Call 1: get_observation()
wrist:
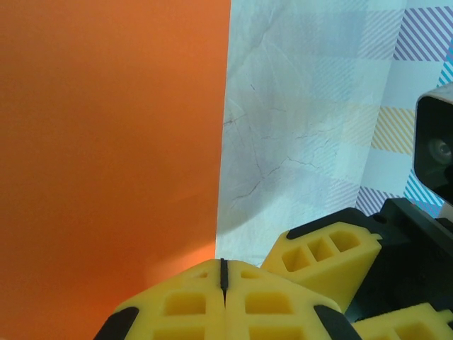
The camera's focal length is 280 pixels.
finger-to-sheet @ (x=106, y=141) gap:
5.7 cm
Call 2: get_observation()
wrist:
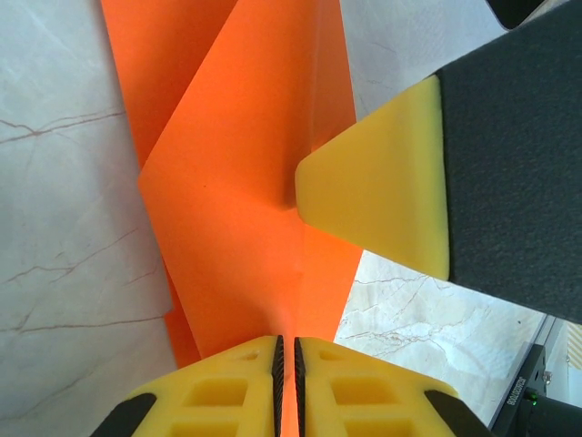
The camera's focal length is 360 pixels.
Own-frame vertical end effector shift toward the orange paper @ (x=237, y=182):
up
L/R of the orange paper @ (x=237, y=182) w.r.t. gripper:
left
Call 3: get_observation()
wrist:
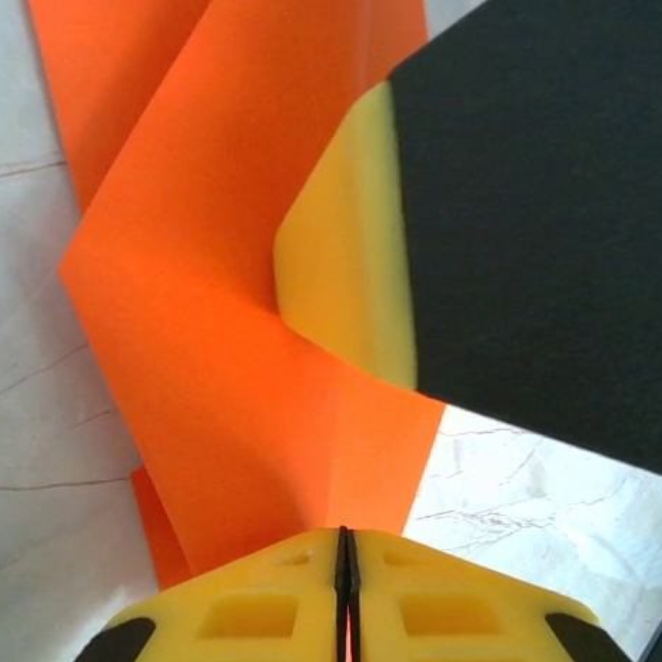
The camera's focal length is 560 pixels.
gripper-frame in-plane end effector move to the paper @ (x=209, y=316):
left: 2.4 cm; up: 3.4 cm
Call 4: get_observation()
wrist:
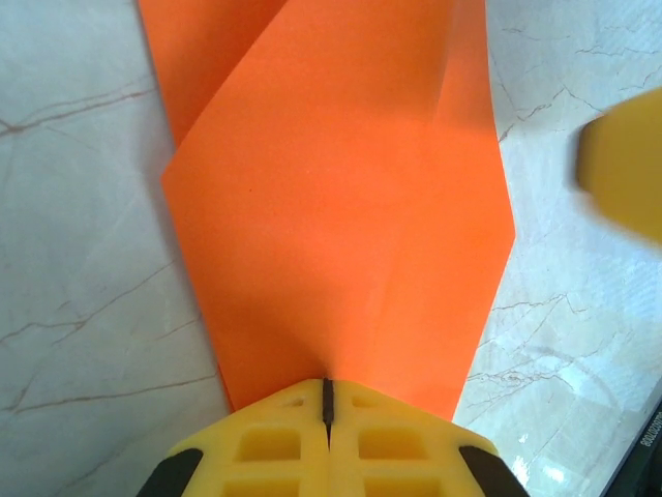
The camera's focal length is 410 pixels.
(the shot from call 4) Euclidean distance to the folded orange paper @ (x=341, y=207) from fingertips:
4.5 cm
